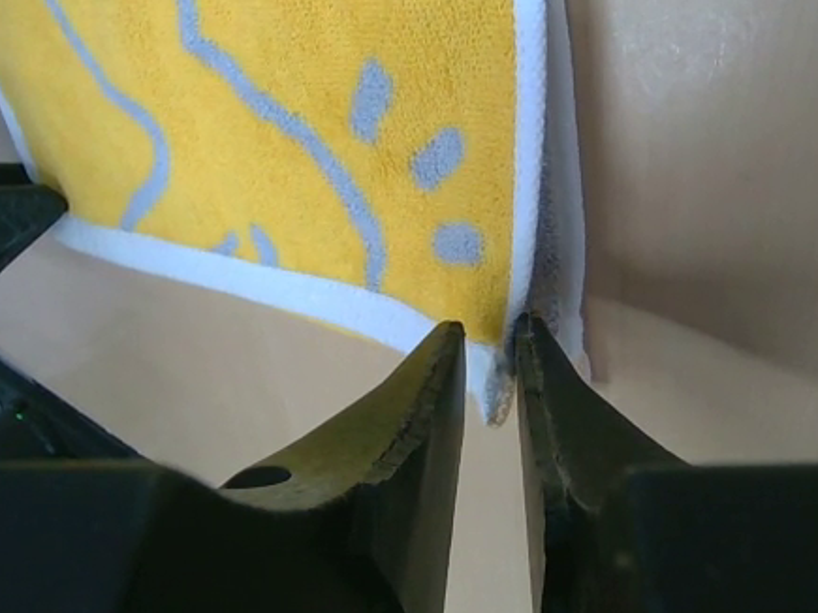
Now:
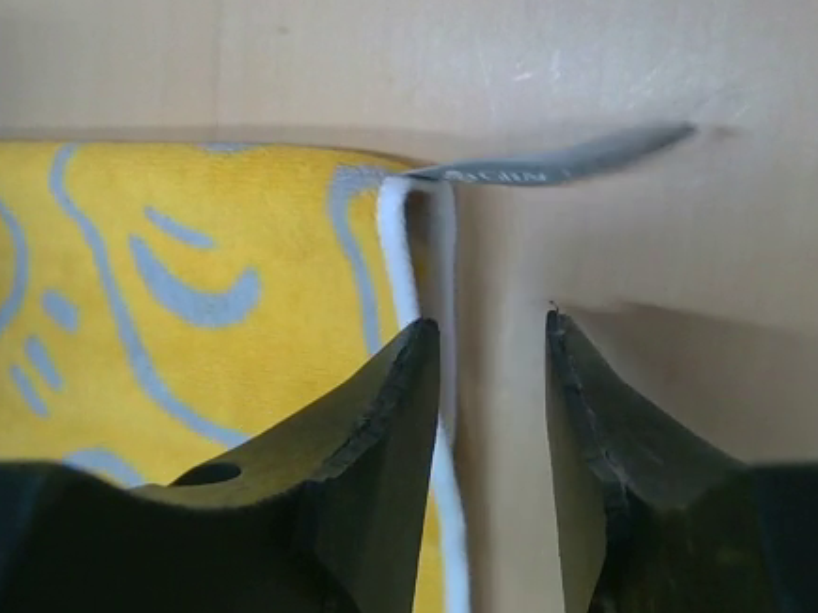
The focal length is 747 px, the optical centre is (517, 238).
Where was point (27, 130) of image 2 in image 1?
out of view
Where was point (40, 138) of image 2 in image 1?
out of view
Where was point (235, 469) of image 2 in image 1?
on the gripper
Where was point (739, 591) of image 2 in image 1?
on the gripper
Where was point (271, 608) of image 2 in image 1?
on the gripper
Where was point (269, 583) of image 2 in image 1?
on the gripper
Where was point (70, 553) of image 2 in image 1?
on the gripper
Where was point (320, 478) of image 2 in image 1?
on the gripper
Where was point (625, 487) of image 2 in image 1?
on the gripper
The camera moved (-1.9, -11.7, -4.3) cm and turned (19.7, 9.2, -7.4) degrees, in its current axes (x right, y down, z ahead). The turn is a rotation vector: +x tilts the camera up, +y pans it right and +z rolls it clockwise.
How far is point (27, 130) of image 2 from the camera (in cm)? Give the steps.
In image 1: out of view, so can't triangulate
Estimated depth ≈ 24.0 cm
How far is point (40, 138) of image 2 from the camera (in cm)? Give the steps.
In image 1: out of view, so can't triangulate
Estimated depth ≈ 23.8 cm
